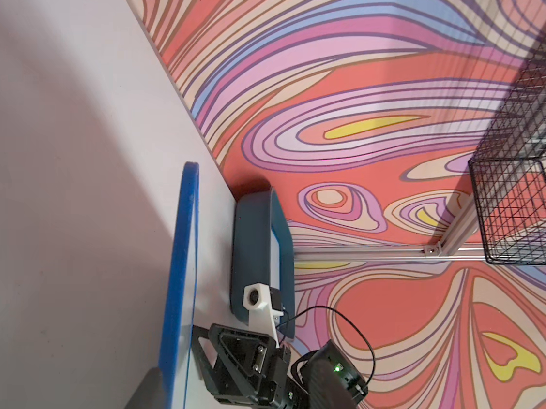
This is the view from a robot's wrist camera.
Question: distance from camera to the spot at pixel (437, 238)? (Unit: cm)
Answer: Depth: 86.1 centimetres.

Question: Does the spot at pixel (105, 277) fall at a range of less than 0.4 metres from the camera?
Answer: Yes

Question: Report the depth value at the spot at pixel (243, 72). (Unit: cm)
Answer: Somewhere near 42.4 centimetres.

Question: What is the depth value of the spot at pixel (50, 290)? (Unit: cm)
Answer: Roughly 18.4 centimetres.

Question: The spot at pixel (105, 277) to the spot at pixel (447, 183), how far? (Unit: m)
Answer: Roughly 0.628 metres in a straight line.

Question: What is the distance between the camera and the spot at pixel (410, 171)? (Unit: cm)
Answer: 63.0 centimetres, roughly.

